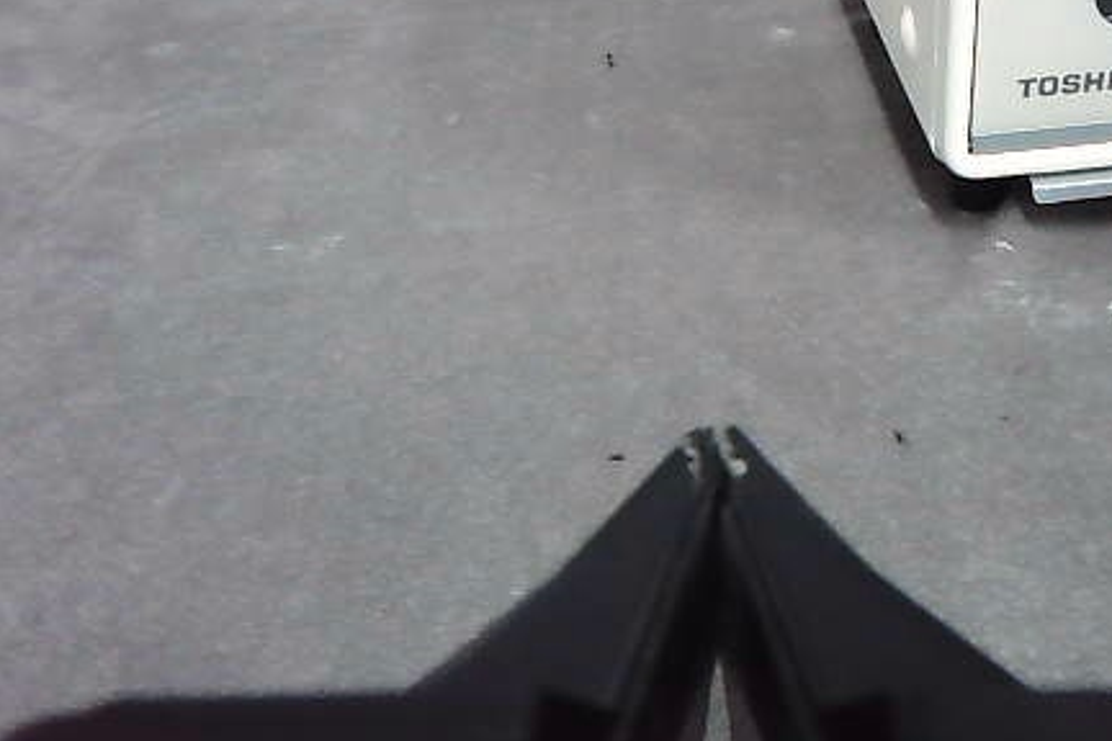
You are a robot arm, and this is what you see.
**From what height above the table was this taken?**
21.2 centimetres.

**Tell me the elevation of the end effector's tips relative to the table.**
11.8 centimetres.

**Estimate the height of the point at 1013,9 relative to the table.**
7.6 centimetres.

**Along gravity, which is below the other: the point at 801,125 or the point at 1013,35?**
The point at 801,125.

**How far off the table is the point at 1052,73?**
5.5 centimetres.

